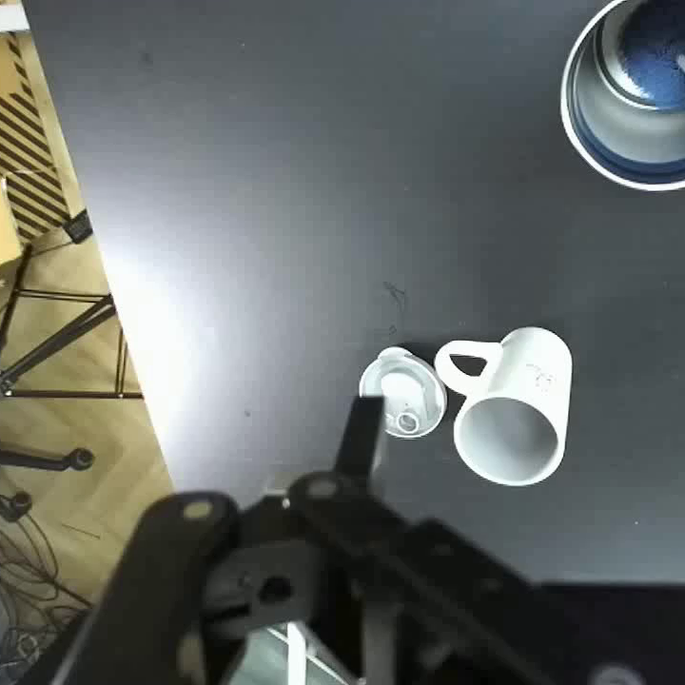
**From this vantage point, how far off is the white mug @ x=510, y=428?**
about 58.0 centimetres

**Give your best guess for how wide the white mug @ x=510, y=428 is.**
about 8.9 centimetres

